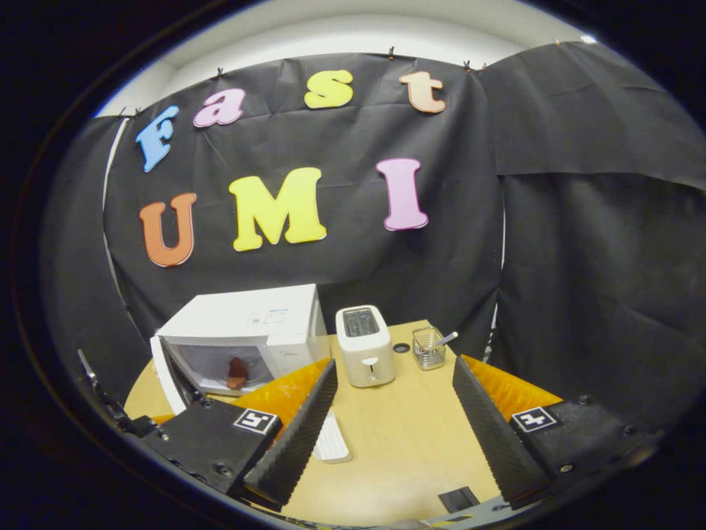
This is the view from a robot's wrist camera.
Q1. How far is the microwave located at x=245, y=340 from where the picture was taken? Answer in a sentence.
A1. Relative to the camera, the microwave located at x=245, y=340 sits at a depth of 0.424 m.

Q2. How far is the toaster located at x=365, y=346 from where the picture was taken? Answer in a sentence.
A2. Relative to the camera, the toaster located at x=365, y=346 sits at a depth of 0.499 m.

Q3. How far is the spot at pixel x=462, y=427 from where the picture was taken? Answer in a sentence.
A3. Relative to the camera, the spot at pixel x=462, y=427 sits at a depth of 0.348 m.

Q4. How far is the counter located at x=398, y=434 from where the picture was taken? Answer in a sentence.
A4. Relative to the camera, the counter located at x=398, y=434 sits at a depth of 0.369 m.

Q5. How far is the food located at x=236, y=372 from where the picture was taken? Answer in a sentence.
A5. Relative to the camera, the food located at x=236, y=372 sits at a depth of 0.540 m.

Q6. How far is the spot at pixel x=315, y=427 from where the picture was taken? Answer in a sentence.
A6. Relative to the camera, the spot at pixel x=315, y=427 sits at a depth of 0.089 m.

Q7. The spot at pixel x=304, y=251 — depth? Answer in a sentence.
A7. In camera coordinates, the spot at pixel x=304, y=251 has a depth of 0.862 m.

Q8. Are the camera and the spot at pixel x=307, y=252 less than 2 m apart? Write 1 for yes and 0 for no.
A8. 1

